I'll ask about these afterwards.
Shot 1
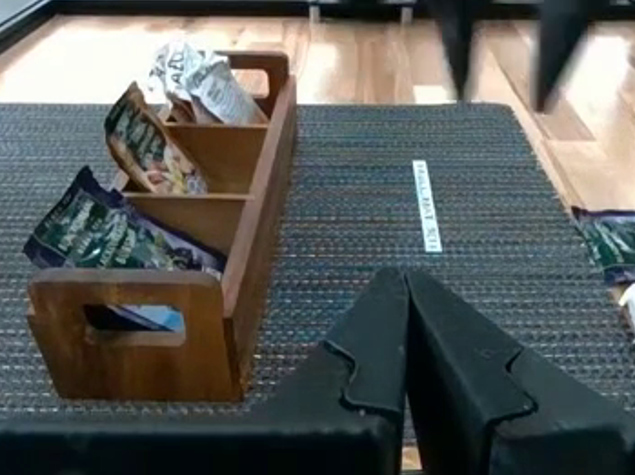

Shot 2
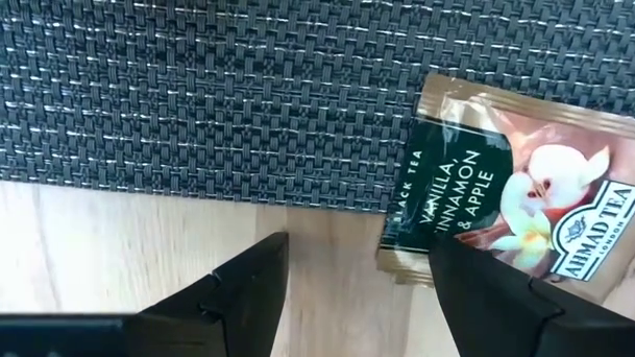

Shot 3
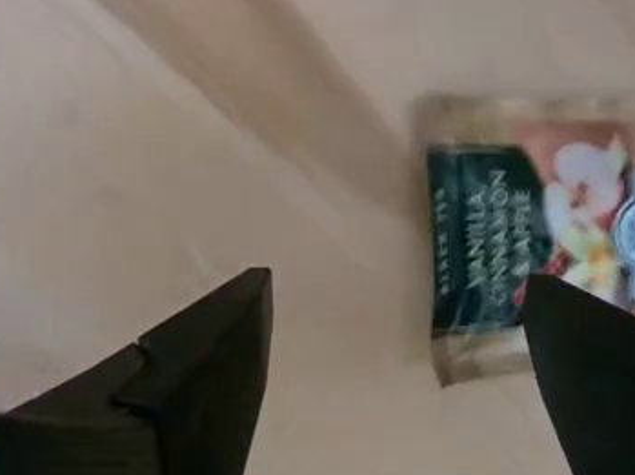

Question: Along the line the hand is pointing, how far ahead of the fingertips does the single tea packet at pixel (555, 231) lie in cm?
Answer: 3.7 centimeters.

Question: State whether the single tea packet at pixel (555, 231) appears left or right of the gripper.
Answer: Right.

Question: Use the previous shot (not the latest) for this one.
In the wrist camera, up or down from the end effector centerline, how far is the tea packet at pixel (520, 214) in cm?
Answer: Up: 1.5 centimeters.

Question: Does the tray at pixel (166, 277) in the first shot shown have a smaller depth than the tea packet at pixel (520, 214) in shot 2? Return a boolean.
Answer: False

